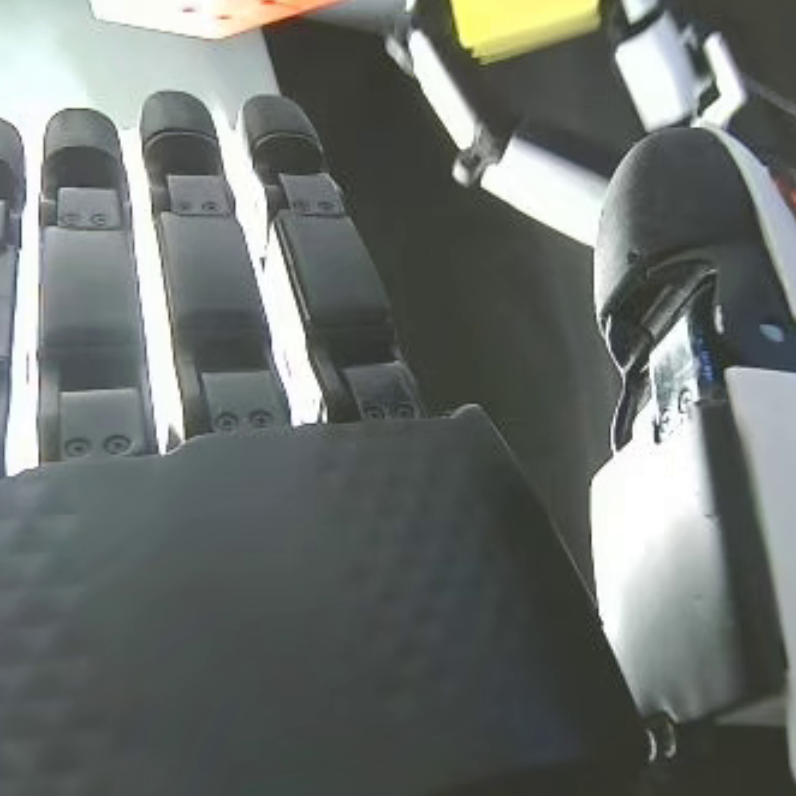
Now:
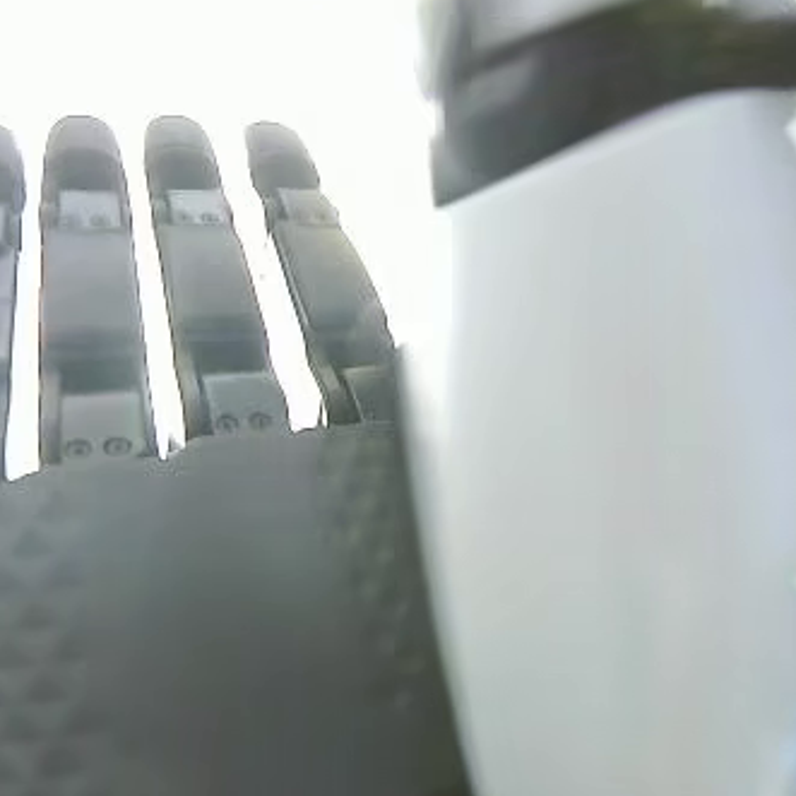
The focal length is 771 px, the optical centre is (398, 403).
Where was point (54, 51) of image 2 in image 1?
out of view
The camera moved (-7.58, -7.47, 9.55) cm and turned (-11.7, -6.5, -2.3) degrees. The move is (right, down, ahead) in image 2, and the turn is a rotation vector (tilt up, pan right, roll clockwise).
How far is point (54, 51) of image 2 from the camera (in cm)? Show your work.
In image 1: out of view, so can't triangulate
Estimated depth ≈ 34.2 cm
